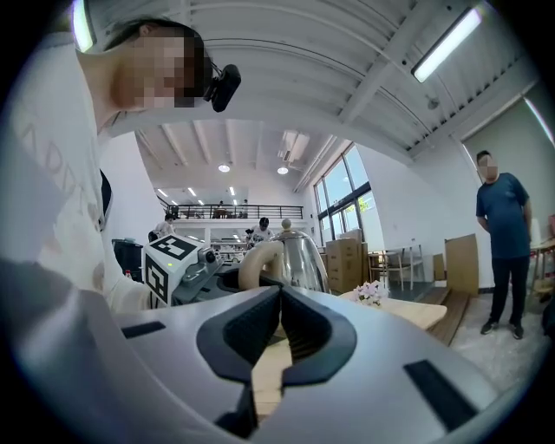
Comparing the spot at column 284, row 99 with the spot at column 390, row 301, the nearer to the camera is the spot at column 390, row 301.
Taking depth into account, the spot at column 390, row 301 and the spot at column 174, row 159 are 9.07 metres apart.
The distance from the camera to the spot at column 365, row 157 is 3.26 metres.
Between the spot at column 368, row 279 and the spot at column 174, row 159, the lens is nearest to the spot at column 368, row 279.
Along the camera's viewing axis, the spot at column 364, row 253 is 2.60 metres out.
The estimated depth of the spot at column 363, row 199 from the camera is 3.86 metres.
